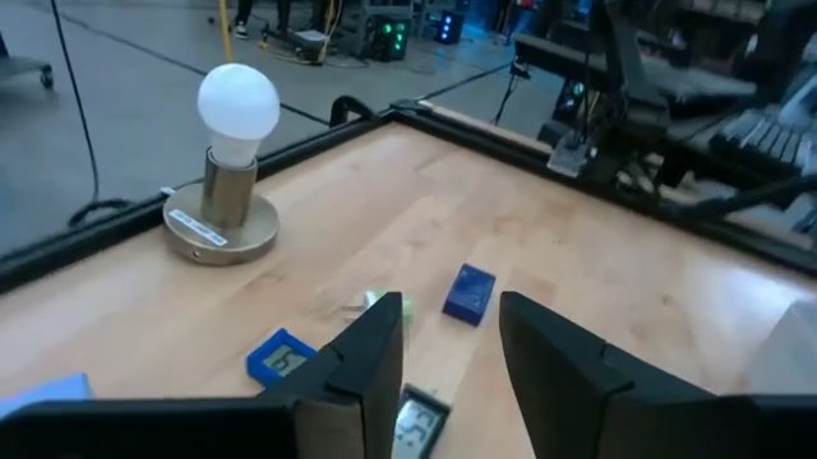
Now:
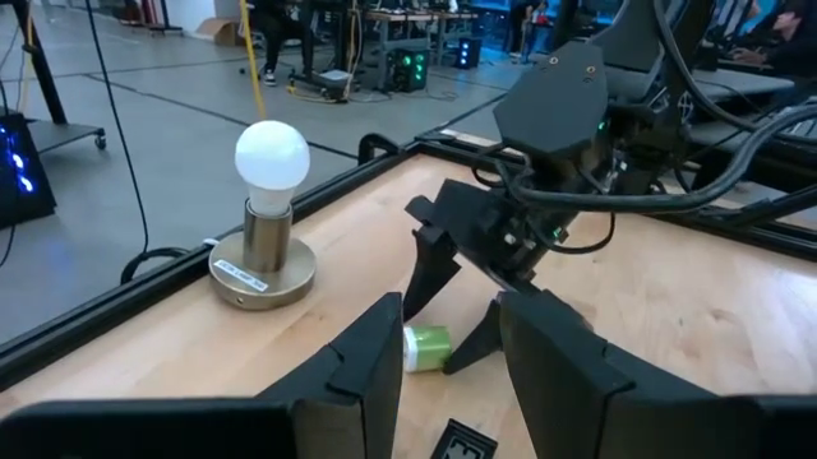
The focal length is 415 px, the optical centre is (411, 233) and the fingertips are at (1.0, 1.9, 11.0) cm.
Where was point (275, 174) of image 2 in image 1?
[241, 121]
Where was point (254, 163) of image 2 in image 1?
[219, 107]
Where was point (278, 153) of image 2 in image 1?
[247, 98]
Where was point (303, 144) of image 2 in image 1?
[274, 94]
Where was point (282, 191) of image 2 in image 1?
[248, 142]
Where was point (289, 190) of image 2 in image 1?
[255, 142]
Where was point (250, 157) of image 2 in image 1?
[215, 99]
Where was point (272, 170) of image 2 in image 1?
[239, 117]
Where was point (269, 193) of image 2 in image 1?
[234, 142]
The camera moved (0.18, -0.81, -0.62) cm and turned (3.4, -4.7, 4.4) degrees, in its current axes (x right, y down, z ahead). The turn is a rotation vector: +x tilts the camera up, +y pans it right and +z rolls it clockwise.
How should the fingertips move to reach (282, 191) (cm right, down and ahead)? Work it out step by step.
Match in image 1: (248, 142)
Lens distortion: small, but there's too little parallax to triangulate reliably
Depth by eye ≈ 33.4 cm
Right of the camera = (x - centre x) · depth / focal length = (282 - 411) · 33.4 / 415 = -10.4 cm
Down from the camera = (y - centre y) · depth / focal length = (191 - 233) · 33.4 / 415 = -3.4 cm
From the fingertips = (right, down, depth) - fingertips = (-10.4, -3.4, 33.4) - (1.0, 1.9, 11.0) = (-11.4, -5.3, 22.4) cm
Is that point where the fingertips would close? no
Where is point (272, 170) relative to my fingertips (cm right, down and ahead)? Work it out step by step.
Match in image 1: (239, 117)
Lens distortion: small
Without the rotation = (239, 117) rotated by (-3.4, 4.7, -4.4) degrees = (273, 158)
Parallax in y = 158 - 170 = -12 px
Pixels from centre = 158 - 233 = -75 px
Depth = (focal length · move down - pixels from centre · move ahead) / parallax = (415 · (-0.81) - (-75) · (-0.62)) / (-12) = (-336.15 - 46.5) / (-12) = -382.65 / (-12) = 31.9 cm
Right of the camera = (x - centre x) · depth / focal length = (272 - 411) · 31.9 / 415 = -10.7 cm
Down from the camera = (y - centre y) · depth / focal length = (170 - 233) · 31.9 / 415 = -4.8 cm
From the fingertips = (right, down, depth) - fingertips = (-10.7, -4.8, 31.9) - (1.0, 1.9, 11.0) = (-11.7, -6.7, 20.9) cm
Is that point where the fingertips would close? no
